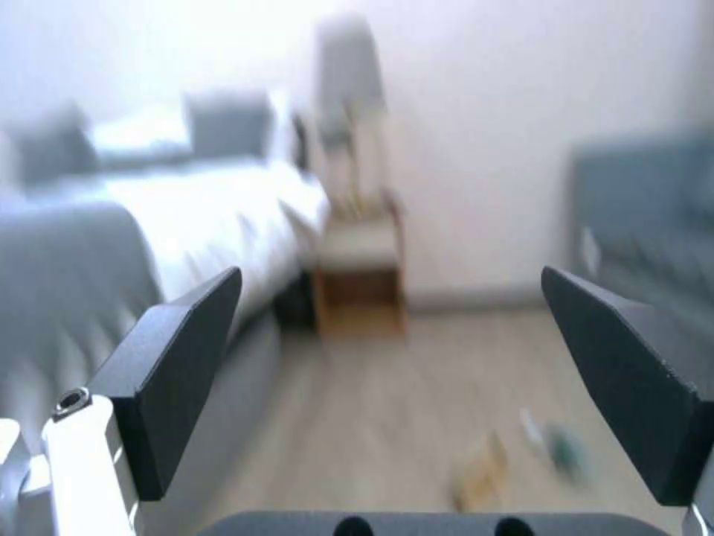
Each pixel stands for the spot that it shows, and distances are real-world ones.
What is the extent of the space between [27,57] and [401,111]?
6.753 ft

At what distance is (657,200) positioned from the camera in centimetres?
153.1

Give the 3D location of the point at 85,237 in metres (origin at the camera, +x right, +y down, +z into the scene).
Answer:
(-0.399, -0.035, 0.523)

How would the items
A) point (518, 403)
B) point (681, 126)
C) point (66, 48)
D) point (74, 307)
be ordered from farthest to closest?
point (66, 48) → point (681, 126) → point (518, 403) → point (74, 307)

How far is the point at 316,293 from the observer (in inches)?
66.13

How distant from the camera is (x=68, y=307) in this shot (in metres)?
0.484

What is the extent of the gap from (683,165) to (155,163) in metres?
2.226

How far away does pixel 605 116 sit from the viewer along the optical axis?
1.678m

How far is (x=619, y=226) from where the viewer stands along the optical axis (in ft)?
4.569

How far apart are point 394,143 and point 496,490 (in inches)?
53.49

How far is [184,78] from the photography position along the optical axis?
1.893m

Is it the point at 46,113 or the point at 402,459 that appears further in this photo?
the point at 46,113

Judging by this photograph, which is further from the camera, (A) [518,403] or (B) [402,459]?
(A) [518,403]

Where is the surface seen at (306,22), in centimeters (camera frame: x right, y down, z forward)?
(-25.8, -90.2, 175.9)

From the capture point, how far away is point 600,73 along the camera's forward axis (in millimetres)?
1651

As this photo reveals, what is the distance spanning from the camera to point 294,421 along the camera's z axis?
41.45 inches

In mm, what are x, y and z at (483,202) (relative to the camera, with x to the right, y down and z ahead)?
(622, -256, 1820)

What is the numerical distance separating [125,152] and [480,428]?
1.635 metres

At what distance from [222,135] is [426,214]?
3.291 feet

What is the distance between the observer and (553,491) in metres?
0.758

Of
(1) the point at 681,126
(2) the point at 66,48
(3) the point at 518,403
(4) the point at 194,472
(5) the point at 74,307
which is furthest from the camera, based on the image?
(2) the point at 66,48

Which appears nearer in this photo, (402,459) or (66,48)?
(402,459)

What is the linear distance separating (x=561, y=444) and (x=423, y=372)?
0.475m
